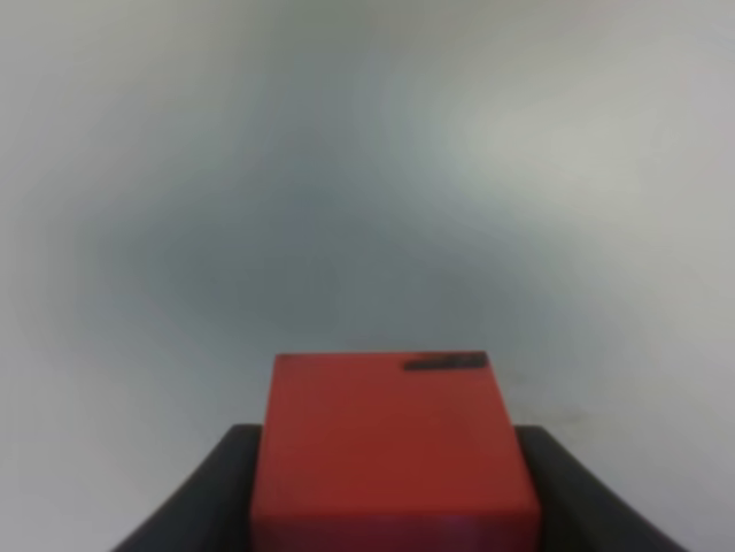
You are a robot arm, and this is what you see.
Camera-to-red cube located at <388, 442> range?
(a) 6.0 centimeters (b) 3.3 centimeters (c) 10.9 centimeters (d) 19.8 centimeters
-> c
Need depth of point <378, 267> from the camera.
(a) 21.0 centimeters (b) 35.9 centimeters
-> a
How far is the red cube located at <388, 442> away from point <30, 192>?
(a) 31.0 centimeters (b) 15.2 centimeters
-> b
Find the real distance, not the image one, between point <360, 460> and point <378, 267>.
(a) 10.9 centimeters (b) 22.8 centimeters (c) 5.2 centimeters (d) 47.6 centimeters
-> a
